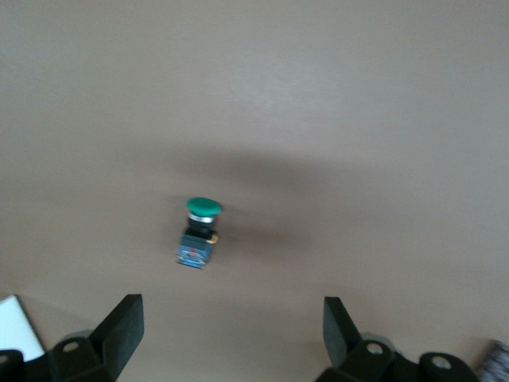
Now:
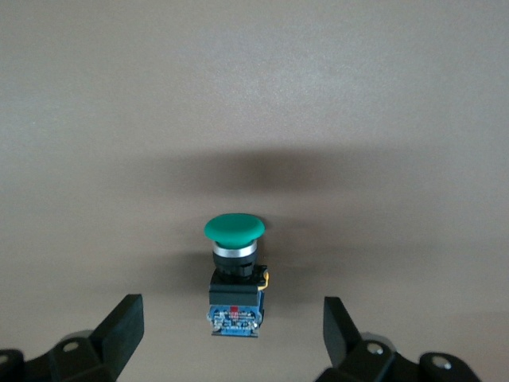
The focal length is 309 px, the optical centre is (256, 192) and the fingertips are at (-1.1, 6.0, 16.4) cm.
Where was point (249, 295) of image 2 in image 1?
[203, 244]
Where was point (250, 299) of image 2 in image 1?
[203, 246]
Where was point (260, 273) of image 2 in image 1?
[212, 234]
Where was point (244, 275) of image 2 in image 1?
[203, 232]
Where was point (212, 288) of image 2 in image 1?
[183, 236]
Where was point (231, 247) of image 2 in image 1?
[199, 215]
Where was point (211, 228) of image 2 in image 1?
[191, 203]
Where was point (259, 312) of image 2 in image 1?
[207, 255]
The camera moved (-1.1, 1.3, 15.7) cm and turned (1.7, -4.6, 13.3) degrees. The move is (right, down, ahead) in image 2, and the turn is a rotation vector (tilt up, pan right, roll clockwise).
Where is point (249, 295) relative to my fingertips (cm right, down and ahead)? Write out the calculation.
Same point in image 1: (203, 244)
Lens distortion: small
Without the rotation = (203, 244) rotated by (-1.7, 4.6, -13.3) degrees = (242, 261)
Parallax in y = 261 - 295 = -34 px
Pixels from centre = 261 - 192 = 69 px
Depth = (focal length · move down - pixels from centre · move ahead) / parallax = (309 · 1.3 - 69 · 15.7) / (-34) = (401.7 - 1083.3) / (-34) = -681.6 / (-34) = 20.0 cm
Right of the camera = (x - centre x) · depth / focal length = (249 - 256) · 20.0 / 309 = -0.5 cm
Down from the camera = (y - centre y) · depth / focal length = (295 - 192) · 20.0 / 309 = 6.7 cm
From the fingertips = (right, down, depth) - fingertips = (-0.5, 6.7, 20.0) - (-1.1, 6.0, 16.4) = (0.6, 0.7, 3.6) cm
If I closed now, would that point be between the fingertips? no
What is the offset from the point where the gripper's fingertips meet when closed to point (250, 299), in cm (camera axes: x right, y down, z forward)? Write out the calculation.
Same point in image 1: (203, 246)
Lens distortion: small
Without the rotation = (203, 246) rotated by (-1.7, 4.6, -13.3) degrees = (243, 263)
Parallax in y = 263 - 299 = -36 px
Pixels from centre = 263 - 192 = 71 px
Depth = (focal length · move down - pixels from centre · move ahead) / parallax = (309 · 1.3 - 71 · 15.7) / (-36) = (401.7 - 1114.7) / (-36) = -713 / (-36) = 19.8 cm
Right of the camera = (x - centre x) · depth / focal length = (250 - 256) · 19.8 / 309 = -0.4 cm
Down from the camera = (y - centre y) · depth / focal length = (299 - 192) · 19.8 / 309 = 6.9 cm
From the fingertips = (right, down, depth) - fingertips = (-0.4, 6.9, 19.8) - (-1.1, 6.0, 16.4) = (0.7, 0.9, 3.4) cm
If I closed now, would that point be between the fingertips? no
